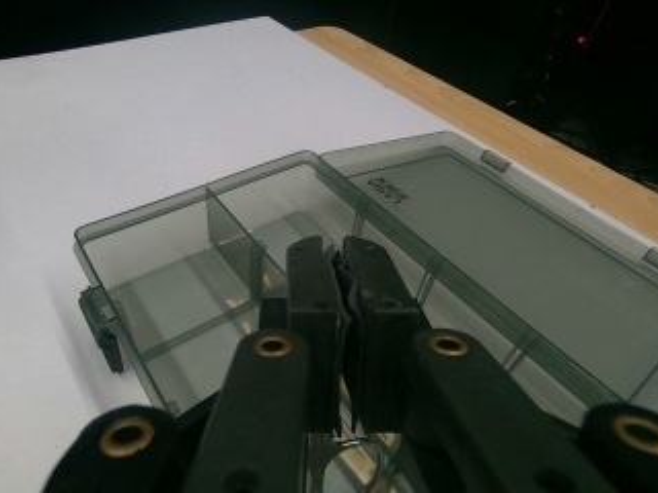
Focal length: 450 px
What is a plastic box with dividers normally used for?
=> It is normally used to store and sort small items in separate compartments.
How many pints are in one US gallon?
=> There are 8 pints in one US gallon.
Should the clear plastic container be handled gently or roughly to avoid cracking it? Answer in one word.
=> Gently
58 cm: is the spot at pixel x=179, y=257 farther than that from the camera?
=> No
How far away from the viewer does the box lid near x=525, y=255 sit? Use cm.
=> 26.3 cm
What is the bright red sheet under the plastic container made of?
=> The sheet is white, not red.
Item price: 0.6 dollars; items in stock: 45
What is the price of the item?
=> 0.6 dollars
